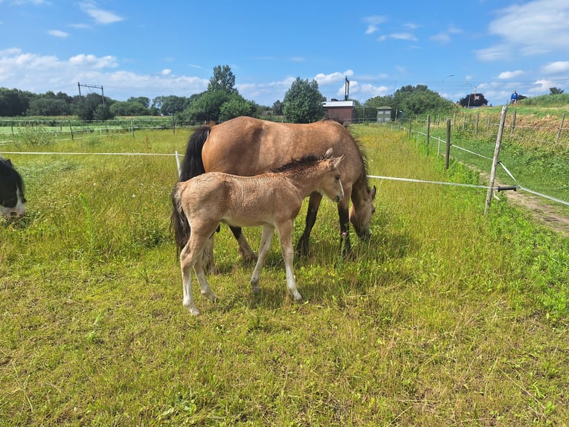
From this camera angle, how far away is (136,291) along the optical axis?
3824 mm

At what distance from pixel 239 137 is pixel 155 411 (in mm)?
3308

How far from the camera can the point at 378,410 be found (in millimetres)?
2247

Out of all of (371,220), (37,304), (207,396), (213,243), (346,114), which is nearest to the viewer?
(207,396)

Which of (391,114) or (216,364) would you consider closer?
(216,364)

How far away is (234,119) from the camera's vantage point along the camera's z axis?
464 cm

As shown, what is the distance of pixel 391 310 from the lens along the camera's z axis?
10.9 ft

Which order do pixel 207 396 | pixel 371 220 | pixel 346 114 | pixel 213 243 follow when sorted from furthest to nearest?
pixel 346 114, pixel 371 220, pixel 213 243, pixel 207 396

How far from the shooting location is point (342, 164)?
4704mm

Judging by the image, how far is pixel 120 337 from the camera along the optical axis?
3057mm

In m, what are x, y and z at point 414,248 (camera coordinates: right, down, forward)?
(1.99, 0.53, 4.73)

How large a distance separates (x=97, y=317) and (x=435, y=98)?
6158 cm

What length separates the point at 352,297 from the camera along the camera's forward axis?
355 cm

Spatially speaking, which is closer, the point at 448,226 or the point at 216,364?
the point at 216,364

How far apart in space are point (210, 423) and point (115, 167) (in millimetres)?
8222

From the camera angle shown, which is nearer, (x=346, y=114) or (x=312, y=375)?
(x=312, y=375)

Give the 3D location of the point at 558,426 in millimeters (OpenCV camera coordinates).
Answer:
(1876, 1460, 2119)

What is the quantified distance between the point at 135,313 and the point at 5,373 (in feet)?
3.63

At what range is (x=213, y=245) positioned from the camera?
4.71 metres

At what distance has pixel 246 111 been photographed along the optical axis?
1689 inches

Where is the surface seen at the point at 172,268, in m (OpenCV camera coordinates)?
(-1.58, 0.78, 4.33)

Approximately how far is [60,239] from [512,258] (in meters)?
6.56

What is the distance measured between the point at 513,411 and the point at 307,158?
9.85 feet
